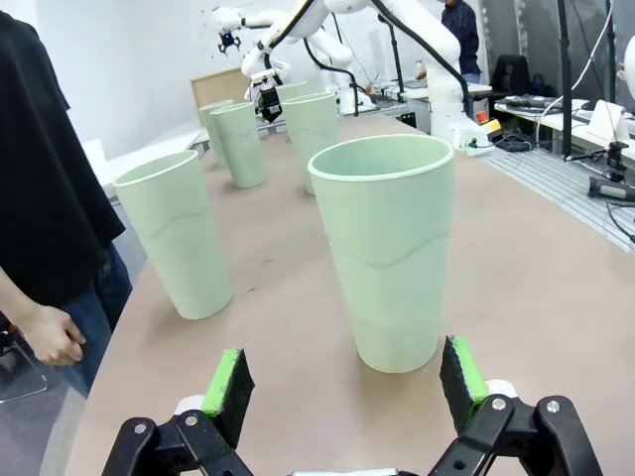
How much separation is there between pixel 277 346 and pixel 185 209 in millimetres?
146

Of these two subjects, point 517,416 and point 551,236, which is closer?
point 517,416

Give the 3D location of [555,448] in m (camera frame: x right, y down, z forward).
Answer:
(0.058, 0.051, 0.065)

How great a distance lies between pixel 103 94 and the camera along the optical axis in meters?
2.104

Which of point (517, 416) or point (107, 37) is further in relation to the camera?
point (107, 37)

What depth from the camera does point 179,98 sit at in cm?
329.1

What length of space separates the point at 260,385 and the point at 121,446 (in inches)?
7.93

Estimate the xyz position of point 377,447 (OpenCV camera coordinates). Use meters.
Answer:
(0.037, 0.132, 0.207)

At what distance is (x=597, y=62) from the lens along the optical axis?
217.0 cm

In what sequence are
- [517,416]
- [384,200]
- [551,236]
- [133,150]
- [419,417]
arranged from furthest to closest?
[133,150], [551,236], [419,417], [384,200], [517,416]

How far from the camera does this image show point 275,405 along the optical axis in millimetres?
251

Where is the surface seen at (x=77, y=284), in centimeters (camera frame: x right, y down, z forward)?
(-45.4, 7.3, 56.5)

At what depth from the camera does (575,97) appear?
8.352ft

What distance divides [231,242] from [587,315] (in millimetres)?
443

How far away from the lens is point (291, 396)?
25.7 centimetres

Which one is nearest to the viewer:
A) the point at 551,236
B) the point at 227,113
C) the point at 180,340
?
the point at 180,340

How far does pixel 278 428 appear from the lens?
232 millimetres

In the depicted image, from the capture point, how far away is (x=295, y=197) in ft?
1.977

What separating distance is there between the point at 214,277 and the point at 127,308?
0.485 ft

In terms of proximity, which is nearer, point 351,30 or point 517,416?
point 517,416

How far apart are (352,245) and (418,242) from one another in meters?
0.037

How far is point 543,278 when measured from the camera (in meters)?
0.316

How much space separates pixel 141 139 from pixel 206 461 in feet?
10.681
